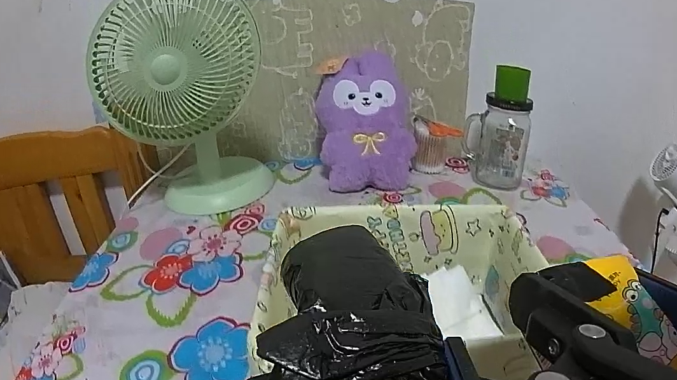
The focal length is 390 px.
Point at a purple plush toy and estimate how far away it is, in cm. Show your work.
Pixel: (361, 103)
Endpoints: (323, 127), (408, 118)
Size in pixels = √((408 - 323)² + (127 - 118)²) = 85 px
Physical size ≈ 12.4 cm
Depth = focal length × physical size / size in pixels = 390 × 12.4 / 85 = 56.9 cm
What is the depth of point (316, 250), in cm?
12.9
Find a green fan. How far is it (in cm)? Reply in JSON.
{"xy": [174, 52], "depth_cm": 34.7}
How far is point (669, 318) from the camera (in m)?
0.106
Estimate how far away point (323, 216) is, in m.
0.313
